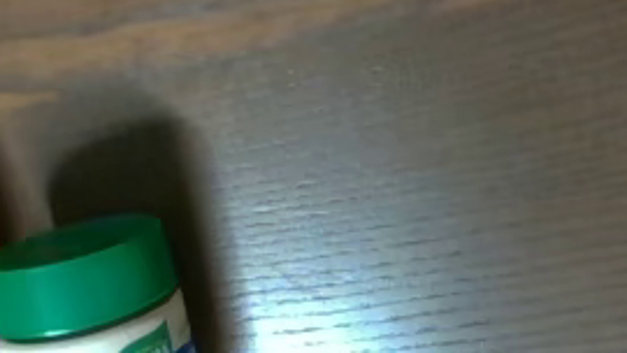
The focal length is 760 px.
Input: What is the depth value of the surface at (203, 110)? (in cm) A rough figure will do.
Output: Roughly 27 cm
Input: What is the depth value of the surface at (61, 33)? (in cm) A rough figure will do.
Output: Roughly 27 cm
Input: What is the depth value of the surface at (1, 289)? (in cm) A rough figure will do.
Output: Roughly 23 cm
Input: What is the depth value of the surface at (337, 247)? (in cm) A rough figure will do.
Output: Roughly 27 cm
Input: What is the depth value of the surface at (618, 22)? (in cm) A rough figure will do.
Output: Roughly 24 cm
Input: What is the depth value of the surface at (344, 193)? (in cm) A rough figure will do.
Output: Roughly 27 cm
